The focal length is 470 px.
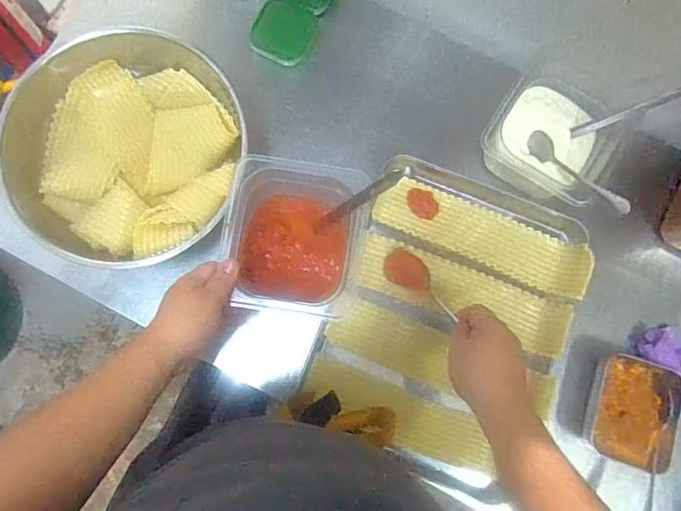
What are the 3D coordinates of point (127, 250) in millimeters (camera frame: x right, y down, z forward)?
(-284, -6, 601)

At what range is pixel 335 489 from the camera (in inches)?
12.00

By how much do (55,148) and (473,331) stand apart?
588mm

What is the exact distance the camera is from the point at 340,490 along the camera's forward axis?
12.01 inches

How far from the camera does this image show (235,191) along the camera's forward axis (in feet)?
1.759

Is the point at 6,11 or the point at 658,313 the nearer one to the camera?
the point at 658,313

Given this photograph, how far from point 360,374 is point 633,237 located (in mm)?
429

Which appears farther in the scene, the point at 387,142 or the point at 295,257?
the point at 387,142

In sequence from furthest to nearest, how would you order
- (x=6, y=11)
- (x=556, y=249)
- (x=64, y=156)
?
(x=6, y=11), (x=556, y=249), (x=64, y=156)

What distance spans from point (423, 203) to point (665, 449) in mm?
436

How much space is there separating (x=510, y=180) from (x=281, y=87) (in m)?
0.359

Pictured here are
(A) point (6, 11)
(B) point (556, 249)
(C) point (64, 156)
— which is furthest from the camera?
(A) point (6, 11)

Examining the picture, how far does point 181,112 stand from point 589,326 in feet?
2.098

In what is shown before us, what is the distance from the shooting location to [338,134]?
70.7 centimetres

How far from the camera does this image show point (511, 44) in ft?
2.276

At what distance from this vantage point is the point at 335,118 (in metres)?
0.713

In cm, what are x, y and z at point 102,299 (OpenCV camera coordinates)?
(-33.1, 6.1, 62.5)

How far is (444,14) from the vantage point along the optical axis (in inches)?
27.88

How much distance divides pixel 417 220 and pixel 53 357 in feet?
3.987

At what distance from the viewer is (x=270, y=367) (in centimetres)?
78.1

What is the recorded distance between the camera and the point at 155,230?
599mm

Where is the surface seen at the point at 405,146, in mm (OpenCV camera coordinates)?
(96, -165, 725)
